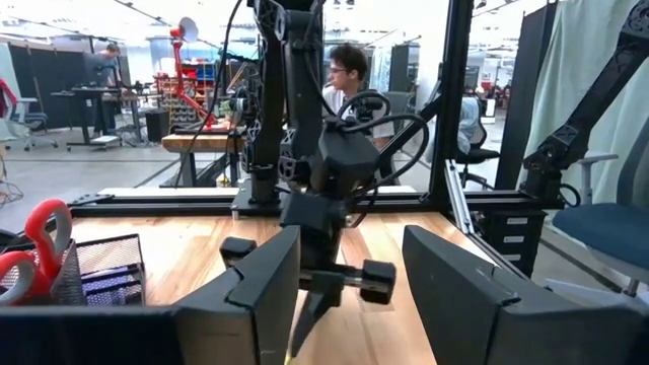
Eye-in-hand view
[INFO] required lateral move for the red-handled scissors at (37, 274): left
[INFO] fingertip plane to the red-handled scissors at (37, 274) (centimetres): 10
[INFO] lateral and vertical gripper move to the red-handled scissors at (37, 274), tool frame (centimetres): left 22; down 9
